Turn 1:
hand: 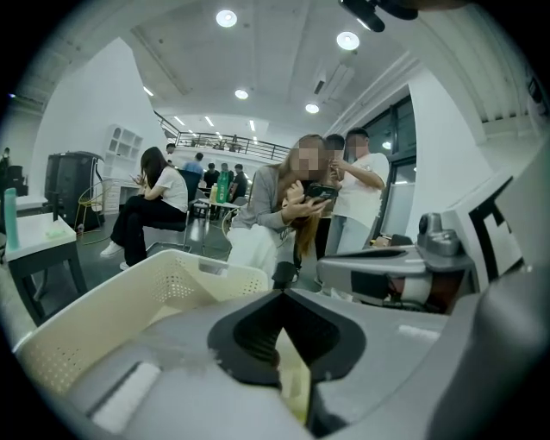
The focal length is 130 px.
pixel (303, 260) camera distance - 1.97 m
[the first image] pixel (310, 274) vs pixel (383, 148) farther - pixel (383, 148)
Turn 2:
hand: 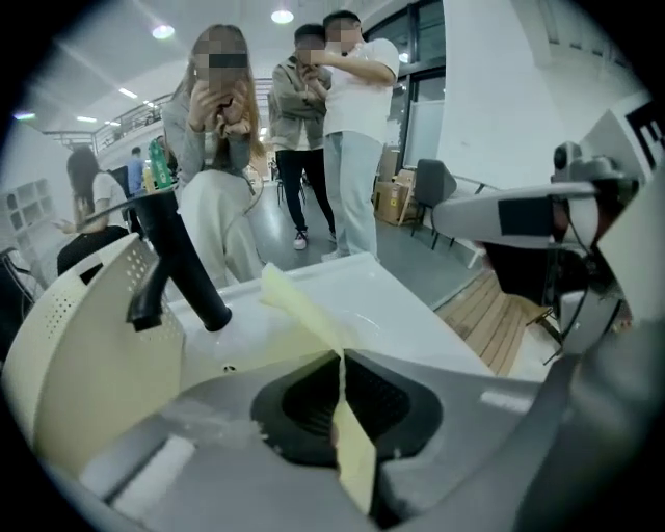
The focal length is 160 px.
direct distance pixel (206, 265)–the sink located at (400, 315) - 0.54 m
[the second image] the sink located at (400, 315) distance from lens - 0.22 m
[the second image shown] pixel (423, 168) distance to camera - 1.11 m
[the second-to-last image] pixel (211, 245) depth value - 1.82 m
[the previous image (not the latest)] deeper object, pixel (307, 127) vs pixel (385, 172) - pixel (307, 127)
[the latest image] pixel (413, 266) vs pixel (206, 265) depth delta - 0.84 m
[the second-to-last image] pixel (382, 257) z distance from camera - 0.09 m
